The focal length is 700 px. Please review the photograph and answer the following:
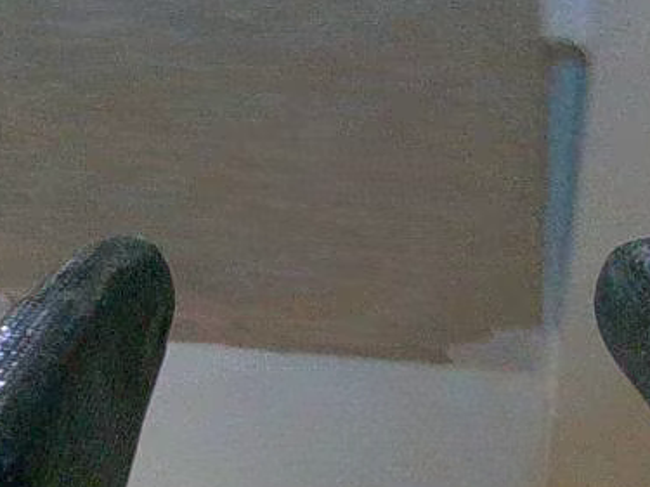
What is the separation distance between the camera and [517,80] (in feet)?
0.77

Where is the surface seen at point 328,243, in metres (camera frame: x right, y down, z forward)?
(0.001, 0.000, 0.295)

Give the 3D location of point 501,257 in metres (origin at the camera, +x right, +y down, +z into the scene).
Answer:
(0.071, 0.005, 0.278)

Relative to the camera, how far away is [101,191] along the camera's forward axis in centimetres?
30.8

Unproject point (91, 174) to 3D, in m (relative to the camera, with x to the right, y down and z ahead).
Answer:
(-0.103, -0.031, 0.303)

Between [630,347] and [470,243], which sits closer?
[630,347]

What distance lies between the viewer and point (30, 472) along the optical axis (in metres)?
0.06

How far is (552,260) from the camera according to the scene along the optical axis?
275 mm

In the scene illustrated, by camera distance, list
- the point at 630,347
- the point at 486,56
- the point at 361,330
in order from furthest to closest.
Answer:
the point at 361,330 > the point at 486,56 > the point at 630,347

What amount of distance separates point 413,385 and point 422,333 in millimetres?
43

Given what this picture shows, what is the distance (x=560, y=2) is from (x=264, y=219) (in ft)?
0.47

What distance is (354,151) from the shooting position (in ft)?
0.87

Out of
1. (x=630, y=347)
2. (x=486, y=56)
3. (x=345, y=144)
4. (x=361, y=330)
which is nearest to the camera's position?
(x=630, y=347)

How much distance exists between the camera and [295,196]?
0.932 ft

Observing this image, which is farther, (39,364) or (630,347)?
(630,347)

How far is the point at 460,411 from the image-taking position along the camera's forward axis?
0.35 metres

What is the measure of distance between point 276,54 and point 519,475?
25.3cm

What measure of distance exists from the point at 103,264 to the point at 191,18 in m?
0.19

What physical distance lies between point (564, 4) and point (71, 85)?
0.19 m

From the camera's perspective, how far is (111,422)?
0.08 meters

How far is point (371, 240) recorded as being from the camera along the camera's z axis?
0.944ft

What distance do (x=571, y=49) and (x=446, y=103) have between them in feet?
0.15
